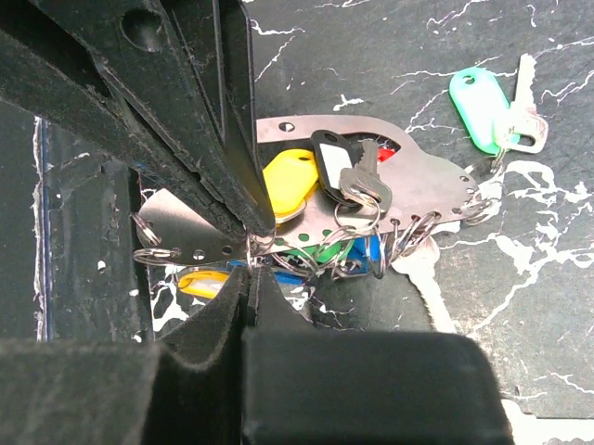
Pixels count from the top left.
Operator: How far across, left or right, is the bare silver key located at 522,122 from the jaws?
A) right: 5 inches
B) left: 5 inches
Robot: A)
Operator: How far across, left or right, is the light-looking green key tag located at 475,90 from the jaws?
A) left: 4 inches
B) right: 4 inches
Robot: B)
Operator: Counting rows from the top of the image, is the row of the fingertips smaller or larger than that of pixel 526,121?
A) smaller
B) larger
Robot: B)
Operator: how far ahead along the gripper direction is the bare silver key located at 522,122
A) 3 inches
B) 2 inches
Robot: A)
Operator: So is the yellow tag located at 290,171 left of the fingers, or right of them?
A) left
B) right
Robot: B)
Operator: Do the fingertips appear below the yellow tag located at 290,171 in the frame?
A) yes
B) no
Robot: A)
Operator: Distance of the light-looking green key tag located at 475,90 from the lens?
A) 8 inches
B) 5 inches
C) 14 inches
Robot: A)
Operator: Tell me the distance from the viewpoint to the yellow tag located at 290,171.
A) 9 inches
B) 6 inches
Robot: B)
